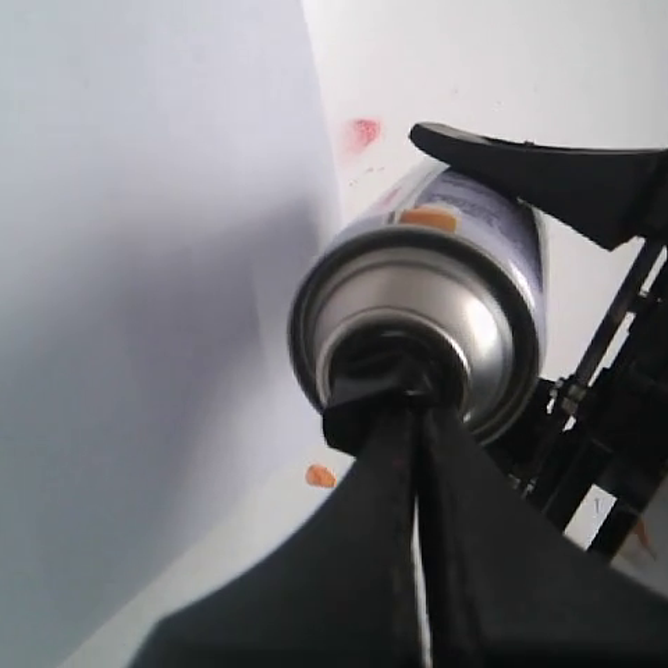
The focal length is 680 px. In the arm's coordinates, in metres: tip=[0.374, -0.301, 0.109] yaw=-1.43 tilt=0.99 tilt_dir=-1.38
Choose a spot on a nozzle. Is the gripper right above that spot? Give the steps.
Nozzle: at (384, 373)
Where the gripper would land: (16, 338)
Gap right in the image ≈ 0.003 m
Gap up in the image ≈ 0.018 m (measured parallel to the ground, though from here the point appears below the landing spot)
Image right, in the arm's axes = (cos(yaw), sin(yaw)) = (cos(-1.43), sin(-1.43)) = (0.140, -0.990)
Image up, in the arm's axes = (-sin(yaw), cos(yaw)) = (0.990, 0.140)
Move = gap right × image right + gap up × image up = 0.003 × (0.140, -0.990) + 0.018 × (0.990, 0.140) = (0.018, 0.000) m
New position = tip + move = (0.374, -0.301) + (0.018, 0.000) = (0.392, -0.301) m
Length of the move = √(0.018² + 0.000²) = 0.018 m
Lined up (within 0.02 m)? 0.018 < 0.02, so yes
